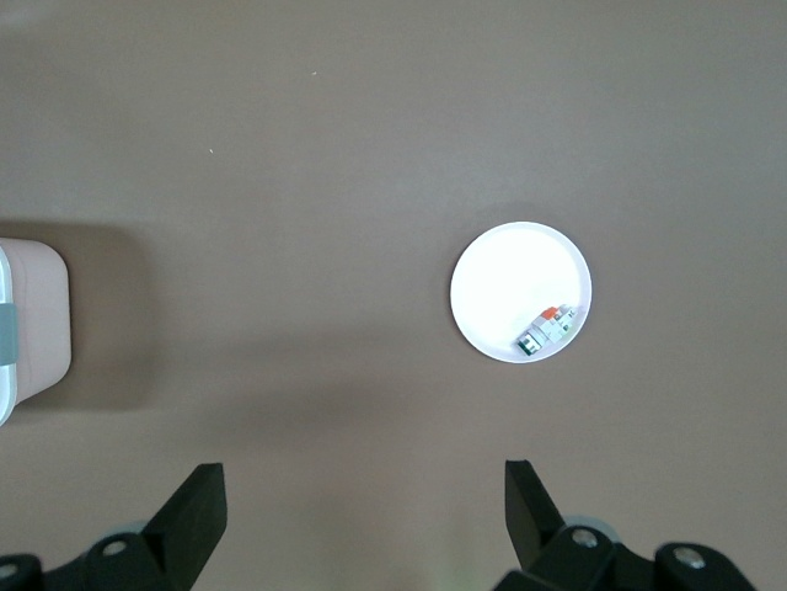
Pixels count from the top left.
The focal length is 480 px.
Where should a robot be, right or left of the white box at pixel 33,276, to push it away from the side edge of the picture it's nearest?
left
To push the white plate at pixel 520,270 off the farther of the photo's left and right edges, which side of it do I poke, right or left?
right
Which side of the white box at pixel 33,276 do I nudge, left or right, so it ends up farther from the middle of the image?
right
